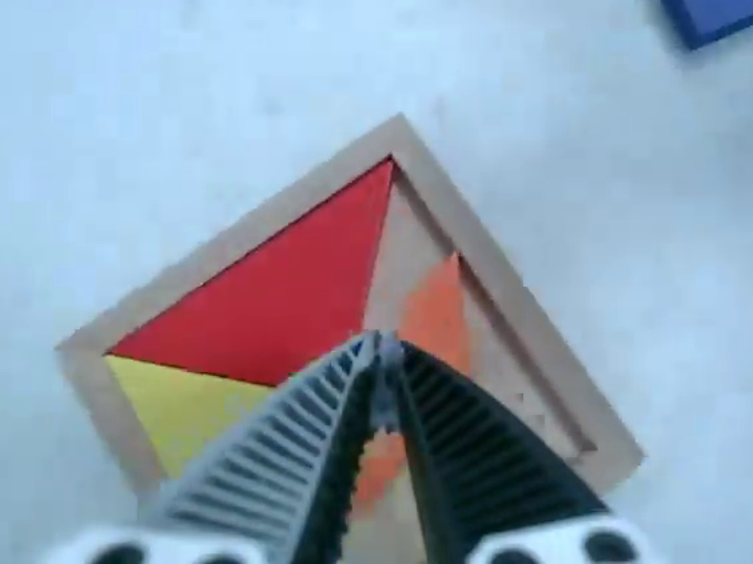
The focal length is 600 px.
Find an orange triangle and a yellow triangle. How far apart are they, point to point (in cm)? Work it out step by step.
Orange triangle: pixel (433, 324), depth ≈ 17.4 cm
Yellow triangle: pixel (183, 407), depth ≈ 16.8 cm
Gap across the image ≈ 7.3 cm
Depth gap = 17.4 − 16.8 = 0.6 cm
Distance = √(gap across the image² + depth gap²) = √(7.3² + 0.6²) = 7.3 cm
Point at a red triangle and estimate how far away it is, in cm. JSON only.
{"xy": [290, 300], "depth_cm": 17.1}
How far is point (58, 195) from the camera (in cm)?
18.7
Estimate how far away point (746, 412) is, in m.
0.170
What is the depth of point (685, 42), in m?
0.183
